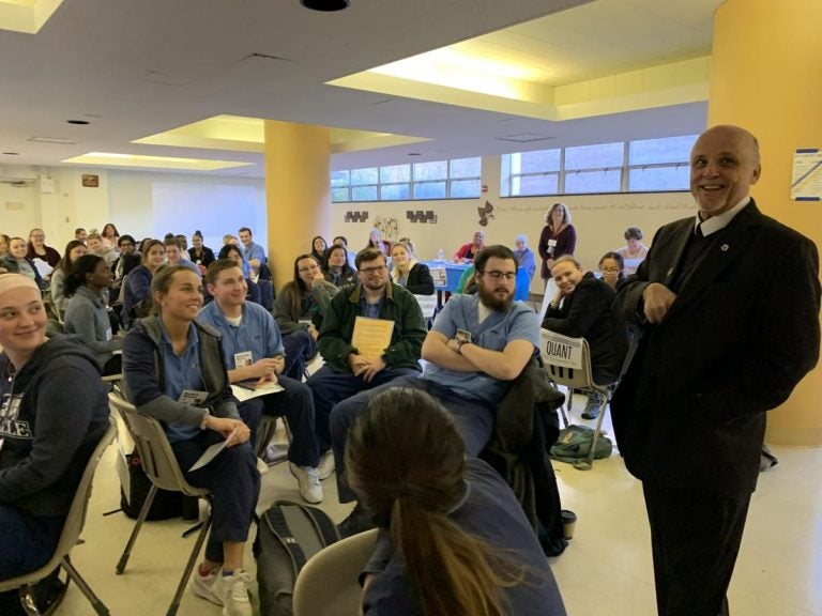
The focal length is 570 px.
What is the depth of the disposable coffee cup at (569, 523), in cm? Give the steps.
Endpoints: (566, 509), (570, 540)
Physical span ≈ 14.4 cm
Span in the image = √((570 - 566)² + (540 - 509)²) = 31 px
Distance from the camera = focal length · physical span / span in the image = 570 · 14.4 / 31 = 264.8 cm
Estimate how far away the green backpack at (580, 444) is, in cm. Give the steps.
Endpoints: (556, 440), (612, 451)
Physical span ≈ 35.5 cm
Span in the image = √((612 - 556)² + (451 - 440)²) = 57 px
Distance from the camera = focal length · physical span / span in the image = 570 · 35.5 / 57 = 355.0 cm
